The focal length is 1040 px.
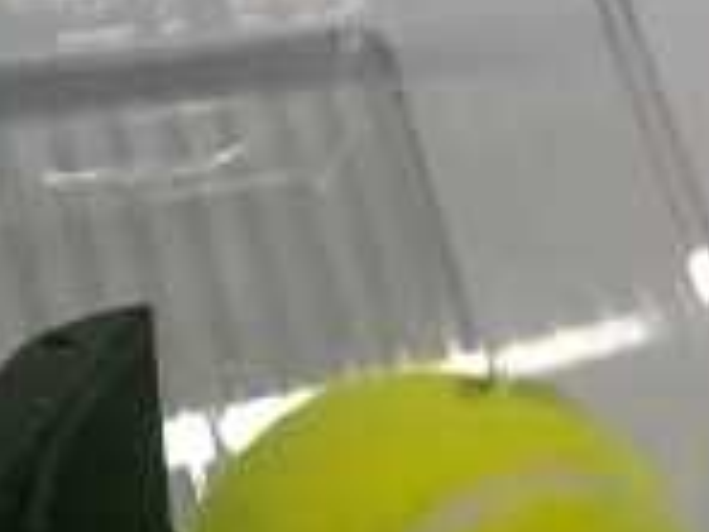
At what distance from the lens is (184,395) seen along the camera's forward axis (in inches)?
7.30

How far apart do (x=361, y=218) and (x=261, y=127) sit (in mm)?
26

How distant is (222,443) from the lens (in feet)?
0.603

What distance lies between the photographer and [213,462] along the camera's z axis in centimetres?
18.2

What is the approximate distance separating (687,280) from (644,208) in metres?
0.018

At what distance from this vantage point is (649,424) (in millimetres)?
203

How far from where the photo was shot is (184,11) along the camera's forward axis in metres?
0.208

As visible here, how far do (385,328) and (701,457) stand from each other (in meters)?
0.069

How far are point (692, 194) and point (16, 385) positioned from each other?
175mm

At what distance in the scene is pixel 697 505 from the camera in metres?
0.198

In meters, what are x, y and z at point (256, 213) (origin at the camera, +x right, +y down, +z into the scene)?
(-0.018, -0.010, 0.201)

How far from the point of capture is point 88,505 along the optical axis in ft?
0.256

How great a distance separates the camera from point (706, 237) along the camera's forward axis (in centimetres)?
22.1

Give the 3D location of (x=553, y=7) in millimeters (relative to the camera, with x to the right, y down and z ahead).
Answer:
(45, -57, 236)

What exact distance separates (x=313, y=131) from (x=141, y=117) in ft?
0.108

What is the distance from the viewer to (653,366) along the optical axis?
0.208 meters

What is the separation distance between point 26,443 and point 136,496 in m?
0.018

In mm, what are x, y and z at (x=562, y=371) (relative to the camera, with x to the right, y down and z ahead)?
(42, 21, 204)
